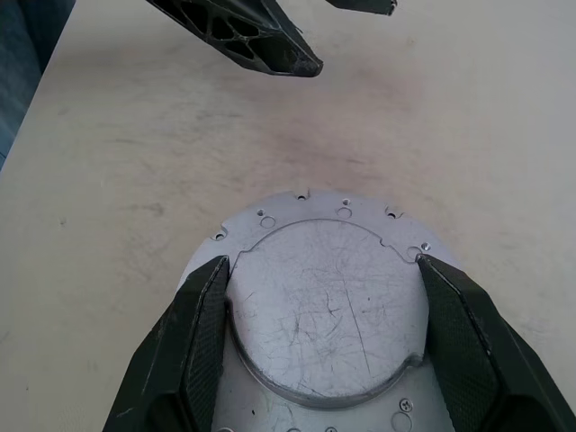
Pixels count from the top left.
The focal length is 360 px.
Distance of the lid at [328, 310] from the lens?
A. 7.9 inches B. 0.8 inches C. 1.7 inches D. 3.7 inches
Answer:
D
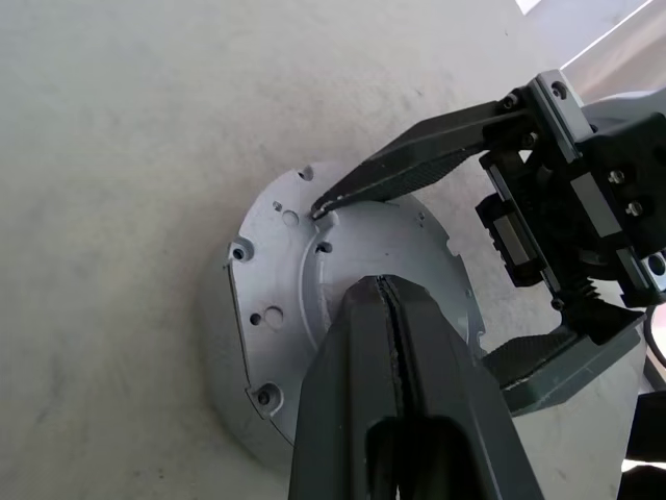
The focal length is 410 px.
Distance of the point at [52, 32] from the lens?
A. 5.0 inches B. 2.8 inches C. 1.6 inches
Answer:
A
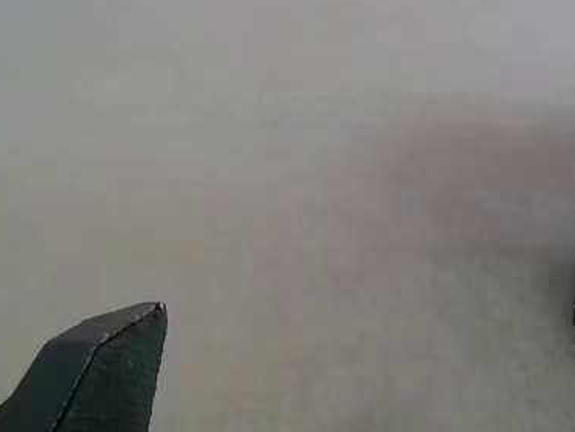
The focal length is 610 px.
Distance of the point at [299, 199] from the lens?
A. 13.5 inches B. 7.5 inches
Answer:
B
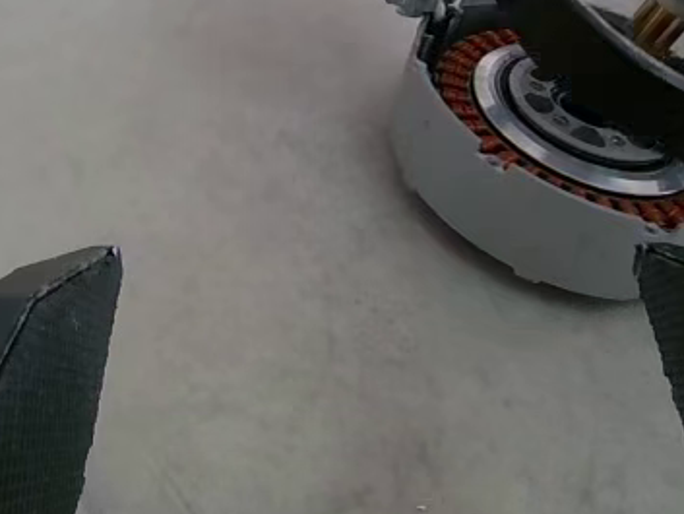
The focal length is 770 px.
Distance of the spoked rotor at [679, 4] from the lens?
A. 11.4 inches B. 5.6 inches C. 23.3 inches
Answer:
B
